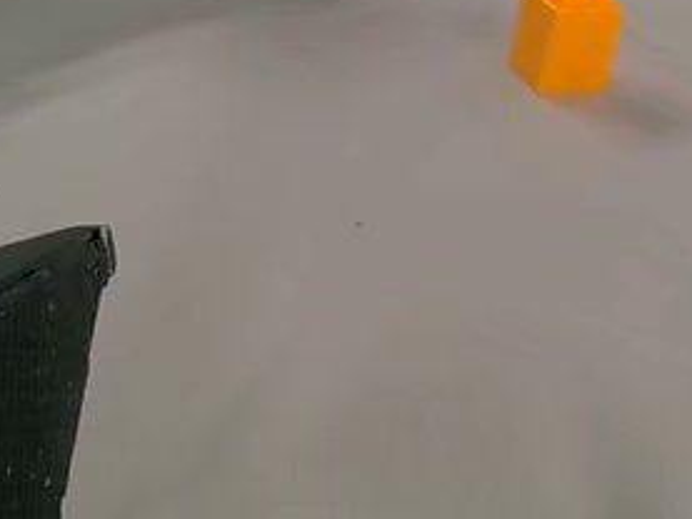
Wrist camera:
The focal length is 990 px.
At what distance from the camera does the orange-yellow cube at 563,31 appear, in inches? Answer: approximately 15.2 in
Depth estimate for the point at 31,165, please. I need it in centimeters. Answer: approximately 34.0 cm
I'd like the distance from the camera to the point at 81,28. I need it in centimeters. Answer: approximately 42.9 cm
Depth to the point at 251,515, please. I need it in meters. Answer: approximately 0.225 m
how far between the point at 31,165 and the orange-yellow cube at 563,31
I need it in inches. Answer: approximately 8.2 in
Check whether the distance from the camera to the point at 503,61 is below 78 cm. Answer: yes
